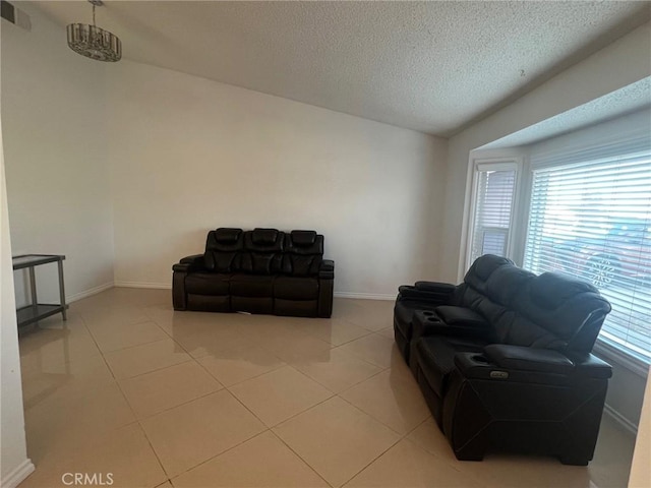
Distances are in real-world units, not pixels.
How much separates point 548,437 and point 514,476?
297 mm

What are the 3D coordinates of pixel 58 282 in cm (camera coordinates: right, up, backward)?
(-342, -49, -371)

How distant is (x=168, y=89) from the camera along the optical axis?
4.38m

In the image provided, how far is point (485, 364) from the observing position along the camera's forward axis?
1636 millimetres

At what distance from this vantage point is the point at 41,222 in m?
3.50

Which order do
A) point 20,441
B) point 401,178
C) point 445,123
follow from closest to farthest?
point 20,441 < point 445,123 < point 401,178

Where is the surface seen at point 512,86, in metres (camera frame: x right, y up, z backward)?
(1.64, 1.38, -2.54)

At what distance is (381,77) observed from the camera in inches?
114

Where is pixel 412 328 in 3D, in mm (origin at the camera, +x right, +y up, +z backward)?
(769, -751, -2561)

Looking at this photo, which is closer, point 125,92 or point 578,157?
point 578,157

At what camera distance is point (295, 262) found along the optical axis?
4.16 meters

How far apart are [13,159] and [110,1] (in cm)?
197

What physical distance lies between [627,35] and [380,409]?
2790mm

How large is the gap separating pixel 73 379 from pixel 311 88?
383 centimetres

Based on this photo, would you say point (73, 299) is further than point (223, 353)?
Yes

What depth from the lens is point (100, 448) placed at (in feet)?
5.33

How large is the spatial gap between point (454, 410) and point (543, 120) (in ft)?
7.81

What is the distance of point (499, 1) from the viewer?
166cm

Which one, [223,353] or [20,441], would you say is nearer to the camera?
[20,441]

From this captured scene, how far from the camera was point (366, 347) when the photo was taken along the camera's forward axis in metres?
3.04

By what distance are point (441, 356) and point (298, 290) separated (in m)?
2.09

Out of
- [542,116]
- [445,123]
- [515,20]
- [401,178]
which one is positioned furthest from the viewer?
[401,178]

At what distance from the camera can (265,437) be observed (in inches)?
69.6
